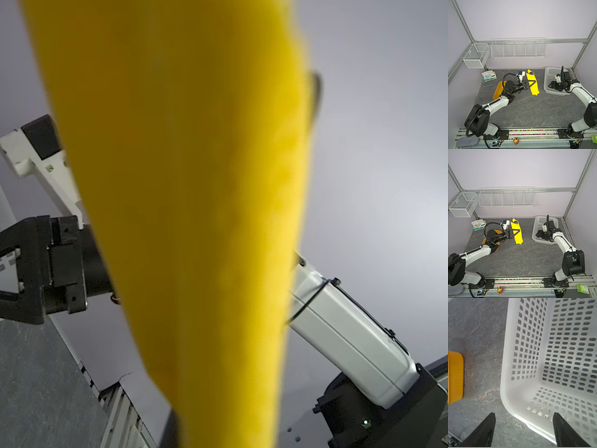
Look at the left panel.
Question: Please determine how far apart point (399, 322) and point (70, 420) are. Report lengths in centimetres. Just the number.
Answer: 61.6

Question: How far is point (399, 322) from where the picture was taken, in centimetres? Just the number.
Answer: 76.1

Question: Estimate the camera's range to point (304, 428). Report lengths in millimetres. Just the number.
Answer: 431

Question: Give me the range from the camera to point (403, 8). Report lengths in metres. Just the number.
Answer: 0.653

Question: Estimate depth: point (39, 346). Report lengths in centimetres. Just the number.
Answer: 56.1

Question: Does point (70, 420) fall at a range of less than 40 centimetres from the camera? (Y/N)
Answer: N

